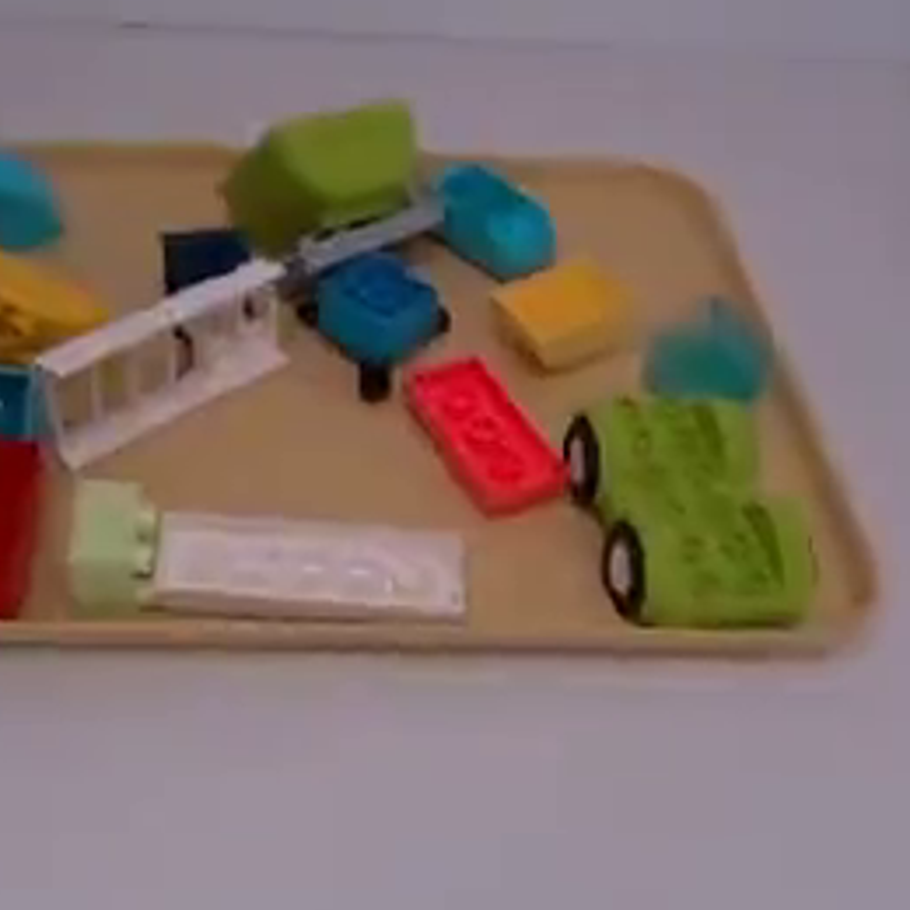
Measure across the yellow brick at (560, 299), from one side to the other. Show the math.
Real size: about 4.0 cm
Edges: (546, 267), (586, 361)
Size in the image = sqrt((586 - 546)^2 + (361 - 267)^2) = 102 px
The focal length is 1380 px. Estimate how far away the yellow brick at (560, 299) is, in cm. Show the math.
Depth = focal length * real size / size in the image = 1380 * 4.0 / 102 = 54.1 cm
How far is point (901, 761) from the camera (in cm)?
40.7
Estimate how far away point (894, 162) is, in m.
0.655
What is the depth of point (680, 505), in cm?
44.3
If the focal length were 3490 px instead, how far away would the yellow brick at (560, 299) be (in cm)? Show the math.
Depth = focal length * real size / size in the image = 3490 * 4.0 / 102 = 136.9 cm
